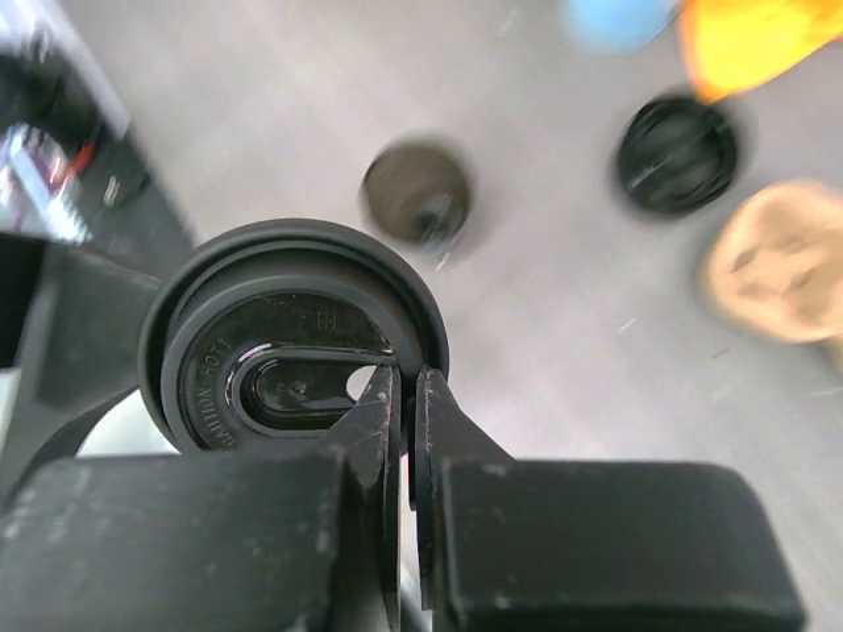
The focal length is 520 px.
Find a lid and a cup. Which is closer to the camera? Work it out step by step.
Lid: at (283, 356), depth ≈ 14.1 cm
Cup: at (416, 195), depth ≈ 38.3 cm
Comparison: 14.1 < 38.3
Answer: lid
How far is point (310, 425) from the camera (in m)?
0.153
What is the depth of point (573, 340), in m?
0.461
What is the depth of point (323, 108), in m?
0.517
